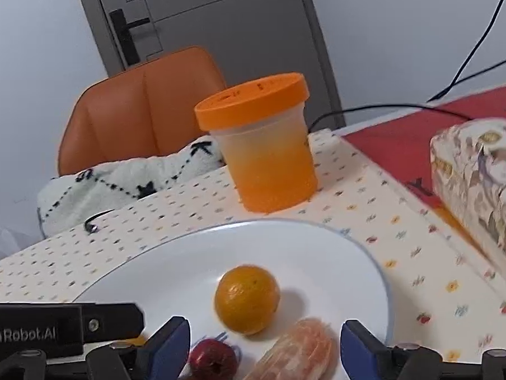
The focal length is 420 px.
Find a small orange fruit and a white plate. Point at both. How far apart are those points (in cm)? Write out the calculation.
Small orange fruit: at (246, 297), depth ≈ 22.0 cm
White plate: at (327, 277), depth ≈ 23.2 cm
Offset in the image plane ≈ 4.6 cm
Depth offset = 23.2 − 22.0 = 1.2 cm
Distance = √(offset in the image plane² + depth offset²) = √(4.6² + 1.2²) = 4.8 cm
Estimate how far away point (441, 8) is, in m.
0.859
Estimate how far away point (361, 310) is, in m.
0.195
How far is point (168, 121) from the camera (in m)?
0.923
